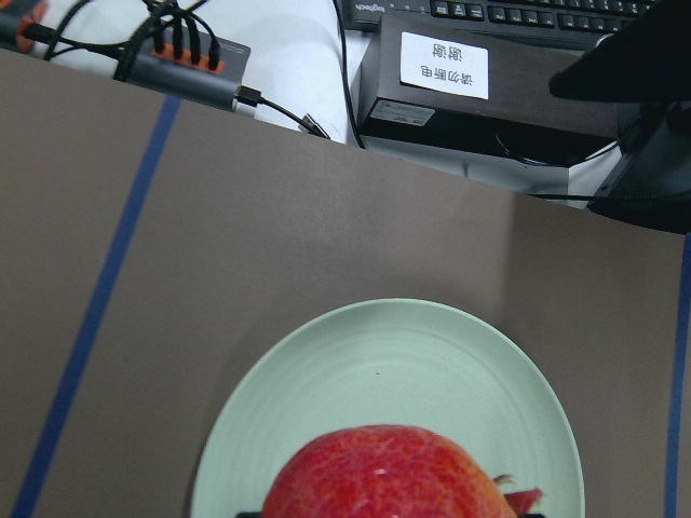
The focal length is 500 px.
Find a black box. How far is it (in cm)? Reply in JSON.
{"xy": [464, 76], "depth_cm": 43.2}
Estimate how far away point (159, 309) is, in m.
0.300
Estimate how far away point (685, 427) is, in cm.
36.5
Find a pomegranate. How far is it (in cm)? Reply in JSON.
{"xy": [389, 475], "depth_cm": 15.3}
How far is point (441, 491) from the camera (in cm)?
15.1
